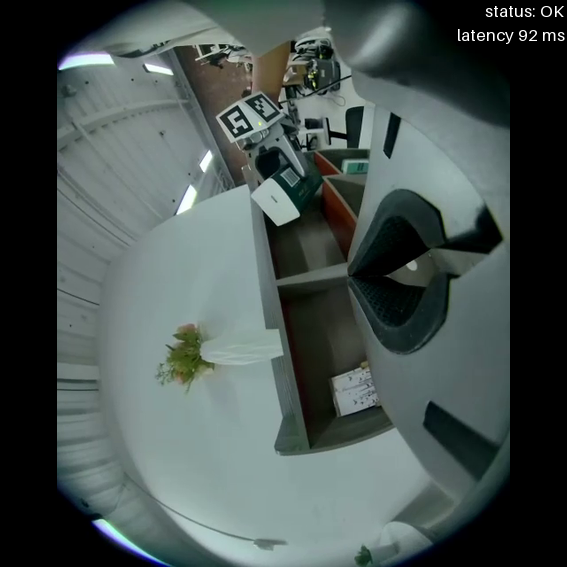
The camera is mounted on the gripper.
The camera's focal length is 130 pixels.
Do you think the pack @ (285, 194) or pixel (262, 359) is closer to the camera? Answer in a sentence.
Of the pack @ (285, 194) and pixel (262, 359), the lower depth value goes to the pack @ (285, 194).

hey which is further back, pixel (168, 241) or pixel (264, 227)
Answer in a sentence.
In terms of distance to the camera, between pixel (168, 241) and pixel (264, 227) the larger belongs to pixel (168, 241).

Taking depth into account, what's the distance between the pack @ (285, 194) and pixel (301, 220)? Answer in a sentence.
Between the pack @ (285, 194) and pixel (301, 220), the distance is 28.3cm.

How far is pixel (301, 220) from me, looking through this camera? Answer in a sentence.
The camera depth at pixel (301, 220) is 47.4cm.

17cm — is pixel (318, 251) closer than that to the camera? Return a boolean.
false

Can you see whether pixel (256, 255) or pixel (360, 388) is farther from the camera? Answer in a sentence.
Between pixel (256, 255) and pixel (360, 388), the more distant from the lens is pixel (256, 255).

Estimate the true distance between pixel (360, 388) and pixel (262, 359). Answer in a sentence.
The direct distance between pixel (360, 388) and pixel (262, 359) works out to 23.0cm.

